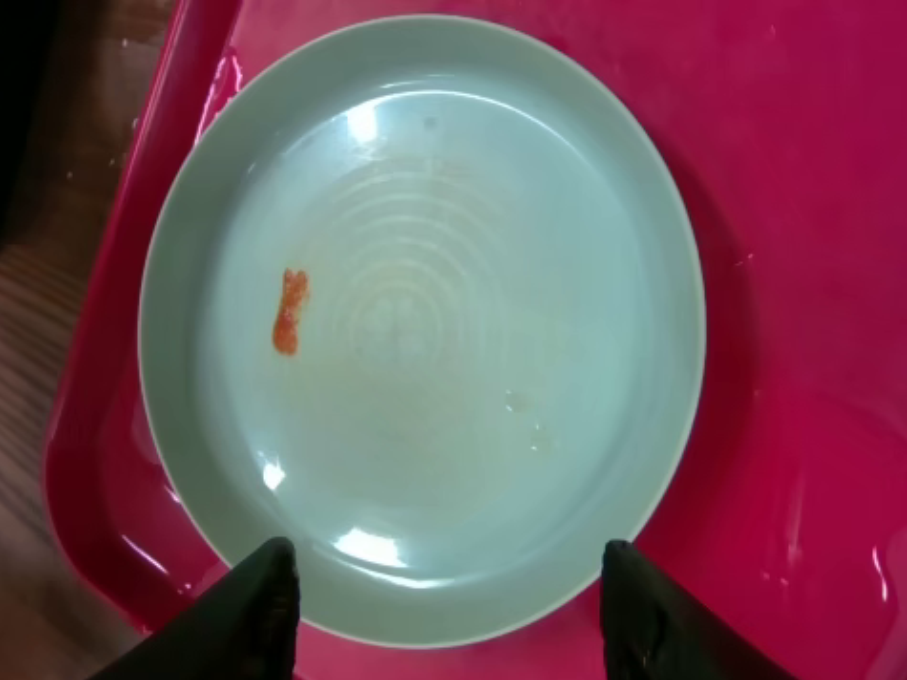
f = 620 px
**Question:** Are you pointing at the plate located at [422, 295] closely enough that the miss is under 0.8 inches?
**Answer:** Yes

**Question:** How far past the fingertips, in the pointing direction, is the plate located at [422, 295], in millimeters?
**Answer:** 114 millimeters

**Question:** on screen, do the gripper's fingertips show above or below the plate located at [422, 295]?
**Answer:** Below

